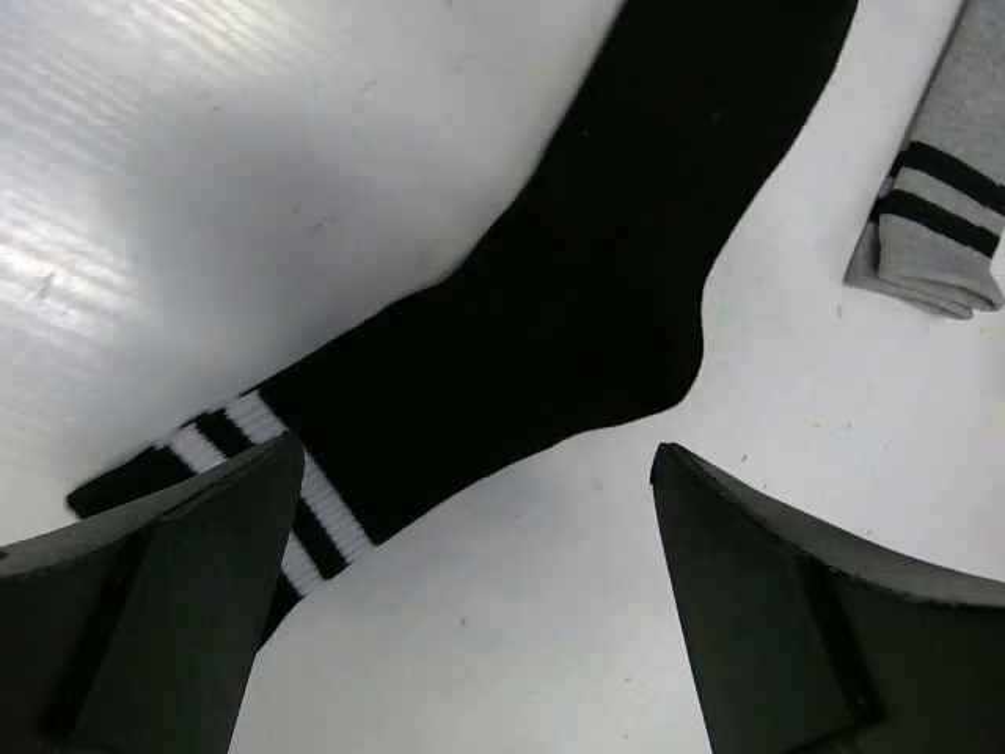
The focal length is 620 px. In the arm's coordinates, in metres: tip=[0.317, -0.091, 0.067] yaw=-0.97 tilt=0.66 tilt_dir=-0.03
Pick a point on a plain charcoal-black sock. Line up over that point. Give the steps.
Plain charcoal-black sock: pixel (562, 330)
Spot straight below the gripper: (413, 382)
Offset right in the picture ≈ 0.052 m
Offset up in the picture ≈ 0.012 m
Picture right, in the arm's axes = (cos(yaw), sin(yaw)) = (cos(-0.97), sin(-0.97)) = (0.565, -0.825)
Picture up, in the arm's axes = (-sin(yaw), cos(yaw)) = (0.825, 0.565)
Move = offset right × picture right + offset up × picture up = 0.052 × (0.565, -0.825) + 0.012 × (0.825, 0.565) = (0.039, -0.036) m
Goal = tip + move = (0.317, -0.091) + (0.039, -0.036) = (0.356, -0.127) m
Length of the move = √(0.039² + (-0.036)²) = 0.053 m
Lined up already (within 0.02 m)? 0.053 ≥ 0.02, so no
